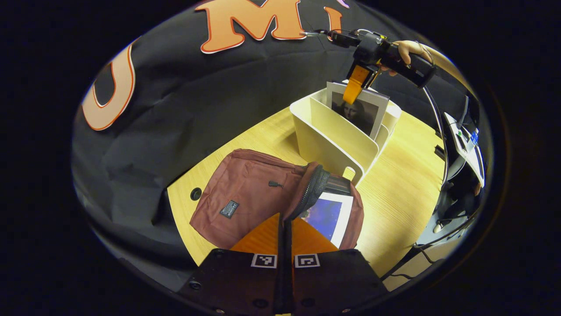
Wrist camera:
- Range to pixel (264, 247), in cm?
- 8.0 centimetres.
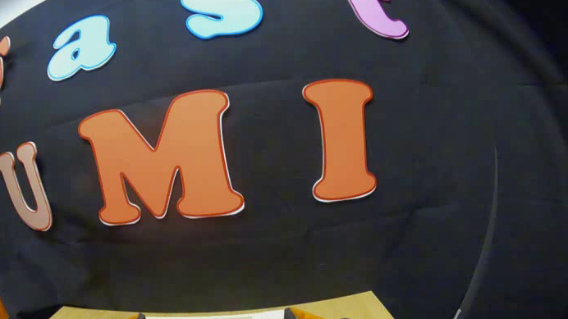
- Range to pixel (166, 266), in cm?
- 55.6 centimetres.
